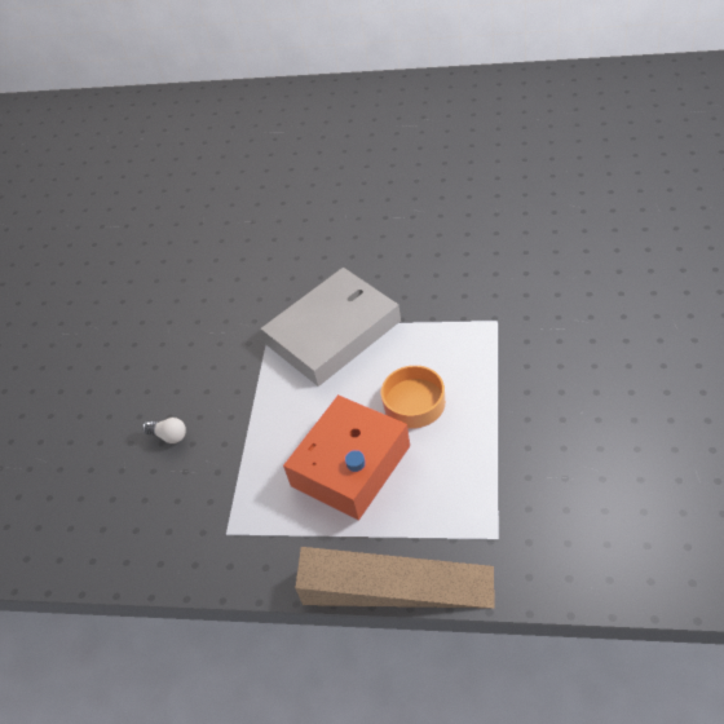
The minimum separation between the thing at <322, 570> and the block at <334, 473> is 55 millimeters.
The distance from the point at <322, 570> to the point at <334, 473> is 115 millimeters.
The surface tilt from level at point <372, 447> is 0°.
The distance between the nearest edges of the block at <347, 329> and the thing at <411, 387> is 73 millimeters.
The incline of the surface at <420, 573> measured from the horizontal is 11°.
